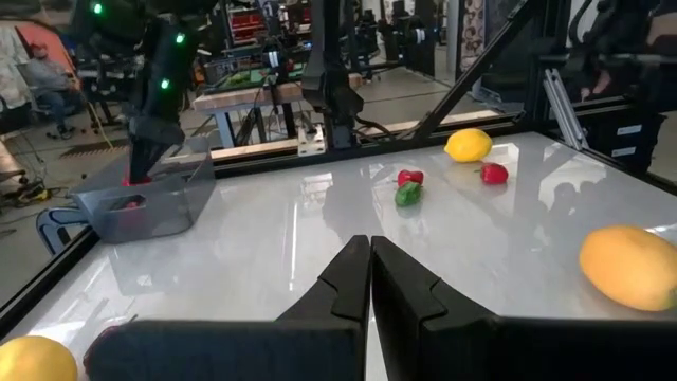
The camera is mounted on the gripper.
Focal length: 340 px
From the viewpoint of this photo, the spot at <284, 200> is 20 inches away.
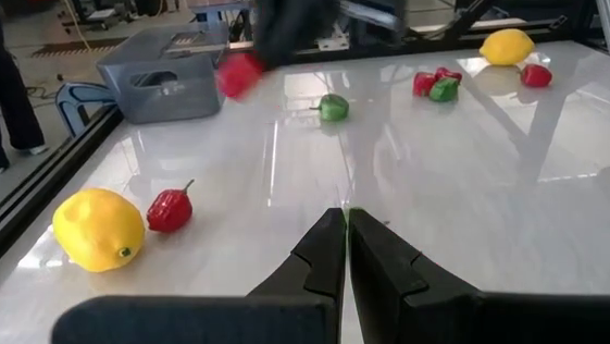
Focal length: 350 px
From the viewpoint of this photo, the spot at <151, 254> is 11 inches away.
